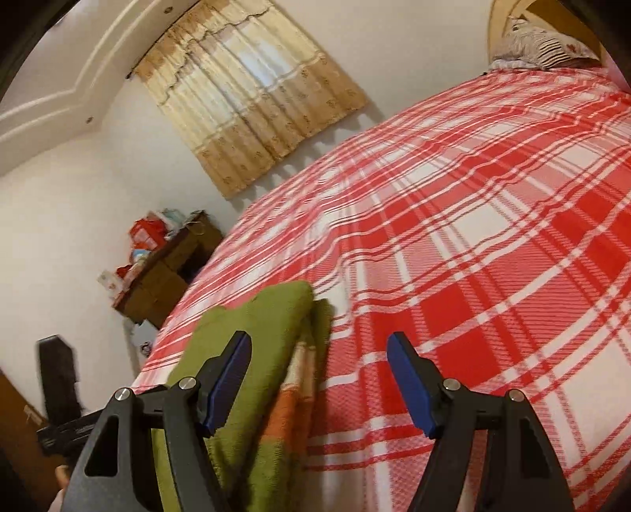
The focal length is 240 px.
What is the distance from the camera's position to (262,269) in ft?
1.21

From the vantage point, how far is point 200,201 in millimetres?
2055

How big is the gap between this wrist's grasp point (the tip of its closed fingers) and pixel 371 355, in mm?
33

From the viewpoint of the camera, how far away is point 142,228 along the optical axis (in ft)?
5.57

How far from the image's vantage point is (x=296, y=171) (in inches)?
72.87

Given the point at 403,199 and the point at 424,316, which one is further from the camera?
the point at 403,199

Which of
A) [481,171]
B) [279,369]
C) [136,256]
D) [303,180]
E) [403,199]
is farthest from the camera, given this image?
[136,256]

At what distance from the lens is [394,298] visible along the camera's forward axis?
0.534 feet

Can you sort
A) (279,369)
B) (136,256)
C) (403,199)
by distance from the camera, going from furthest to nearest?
(136,256) → (403,199) → (279,369)

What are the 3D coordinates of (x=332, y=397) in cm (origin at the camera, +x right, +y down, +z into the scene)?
(1.0, 7.8, 13.5)

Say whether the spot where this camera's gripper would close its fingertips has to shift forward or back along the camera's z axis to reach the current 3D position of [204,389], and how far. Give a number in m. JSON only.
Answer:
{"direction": "back", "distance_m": 0.059}

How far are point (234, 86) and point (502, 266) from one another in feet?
6.84

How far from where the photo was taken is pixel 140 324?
1.49 metres

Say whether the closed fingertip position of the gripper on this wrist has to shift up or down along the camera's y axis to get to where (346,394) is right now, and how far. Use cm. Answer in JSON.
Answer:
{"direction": "down", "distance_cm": 3.7}

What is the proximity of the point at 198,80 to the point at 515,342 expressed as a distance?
7.659ft

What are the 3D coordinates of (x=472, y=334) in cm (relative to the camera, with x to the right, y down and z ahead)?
(8.3, 3.3, 10.7)

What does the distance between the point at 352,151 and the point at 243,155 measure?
1.39m

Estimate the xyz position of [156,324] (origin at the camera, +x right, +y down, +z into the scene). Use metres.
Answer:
(-1.174, 0.384, 1.468)

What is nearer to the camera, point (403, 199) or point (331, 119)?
point (403, 199)

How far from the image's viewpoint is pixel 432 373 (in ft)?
0.25

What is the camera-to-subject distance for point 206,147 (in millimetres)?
1711

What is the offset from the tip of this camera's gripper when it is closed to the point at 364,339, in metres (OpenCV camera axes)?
(0.028, 0.005, 0.015)

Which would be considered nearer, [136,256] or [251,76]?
[251,76]

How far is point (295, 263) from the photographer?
0.31 m

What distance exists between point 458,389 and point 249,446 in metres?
0.11

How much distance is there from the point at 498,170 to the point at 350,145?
74.8 cm

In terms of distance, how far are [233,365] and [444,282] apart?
134 mm
